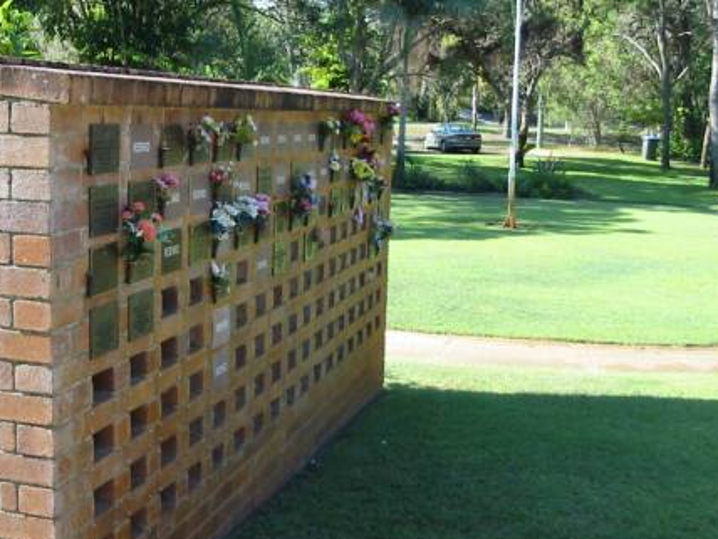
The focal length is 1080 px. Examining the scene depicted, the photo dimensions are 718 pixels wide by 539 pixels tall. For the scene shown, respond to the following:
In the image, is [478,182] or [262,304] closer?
[262,304]

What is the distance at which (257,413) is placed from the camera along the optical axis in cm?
532

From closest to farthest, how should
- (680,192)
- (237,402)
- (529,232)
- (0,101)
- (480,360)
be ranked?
(0,101), (237,402), (480,360), (529,232), (680,192)

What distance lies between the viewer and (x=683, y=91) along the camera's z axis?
5509 cm

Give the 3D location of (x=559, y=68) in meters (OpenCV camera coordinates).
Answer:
(9.78, -9.84, 53.61)

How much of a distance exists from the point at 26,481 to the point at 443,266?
14.0m

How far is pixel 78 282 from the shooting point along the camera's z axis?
3364mm

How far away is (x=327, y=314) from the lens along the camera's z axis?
6557 mm

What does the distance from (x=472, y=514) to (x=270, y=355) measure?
127cm

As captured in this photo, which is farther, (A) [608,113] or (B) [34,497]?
(A) [608,113]

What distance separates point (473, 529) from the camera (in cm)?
519

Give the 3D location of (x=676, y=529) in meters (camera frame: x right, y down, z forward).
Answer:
(1.54, 1.26, 5.34)

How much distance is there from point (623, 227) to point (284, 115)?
69.4 ft

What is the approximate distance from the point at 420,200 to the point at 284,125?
26932mm

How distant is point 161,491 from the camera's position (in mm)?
4215

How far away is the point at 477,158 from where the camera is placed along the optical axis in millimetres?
50316

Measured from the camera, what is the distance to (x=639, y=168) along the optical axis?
49.8 meters

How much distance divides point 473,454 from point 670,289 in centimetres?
962

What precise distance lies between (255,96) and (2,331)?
1.91 m

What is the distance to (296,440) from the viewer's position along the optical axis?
595 cm

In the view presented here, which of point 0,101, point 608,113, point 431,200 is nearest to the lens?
point 0,101

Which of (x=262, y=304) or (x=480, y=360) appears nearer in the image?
(x=262, y=304)

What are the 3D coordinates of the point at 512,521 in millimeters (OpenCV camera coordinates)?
(748, 1229, 5341)
